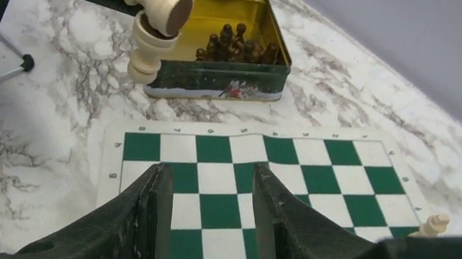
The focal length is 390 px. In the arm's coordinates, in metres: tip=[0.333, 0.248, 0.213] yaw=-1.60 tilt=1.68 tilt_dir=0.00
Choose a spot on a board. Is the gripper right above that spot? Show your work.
Board: at (339, 165)
Where the gripper would land: below the picture
Offset right in the picture ≈ 0.170 m
Offset up in the picture ≈ 0.179 m
Picture right, in the arm's axes = (cos(yaw), sin(yaw)) = (cos(-1.60), sin(-1.60)) = (-0.029, -1.000)
Picture up, in the arm's axes = (-sin(yaw), cos(yaw)) = (1.000, -0.029)
Move = offset right * picture right + offset up * picture up = 0.170 * (-0.029, -1.000) + 0.179 * (1.000, -0.029) = (0.174, -0.175) m
Target = tip + move = (0.333, 0.248) + (0.174, -0.175) = (0.507, 0.073) m
Distance to move = sqrt(0.174^2 + (-0.175)^2) = 0.247 m
Lined up (within 0.02 m)? 0.247 >= 0.02, so no
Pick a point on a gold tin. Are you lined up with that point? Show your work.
Gold tin: at (190, 78)
Where the gripper would land: below the picture
Offset right in the picture ≈ -0.004 m
Offset up in the picture ≈ 0.255 m
Picture right, in the arm's axes = (cos(yaw), sin(yaw)) = (cos(-1.60), sin(-1.60)) = (-0.029, -1.000)
Picture up, in the arm's axes = (-sin(yaw), cos(yaw)) = (1.000, -0.029)
Move = offset right * picture right + offset up * picture up = -0.004 * (-0.029, -1.000) + 0.255 * (1.000, -0.029) = (0.255, -0.003) m
Target = tip + move = (0.333, 0.248) + (0.255, -0.003) = (0.588, 0.245) m
Distance to move = sqrt(0.255^2 + (-0.003)^2) = 0.255 m
Lined up (within 0.02 m)? 0.255 >= 0.02, so no
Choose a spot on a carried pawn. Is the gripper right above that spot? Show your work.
Carried pawn: at (433, 227)
Where the gripper would land: below the picture
Offset right in the picture ≈ 0.218 m
Offset up in the picture ≈ 0.083 m
Picture right, in the arm's axes = (cos(yaw), sin(yaw)) = (cos(-1.60), sin(-1.60)) = (-0.029, -1.000)
Picture up, in the arm's axes = (-sin(yaw), cos(yaw)) = (1.000, -0.029)
Move = offset right * picture right + offset up * picture up = 0.218 * (-0.029, -1.000) + 0.083 * (1.000, -0.029) = (0.077, -0.220) m
Target = tip + move = (0.333, 0.248) + (0.077, -0.220) = (0.410, 0.028) m
Distance to move = sqrt(0.077^2 + (-0.220)^2) = 0.233 m
Lined up (within 0.02 m)? 0.233 >= 0.02, so no
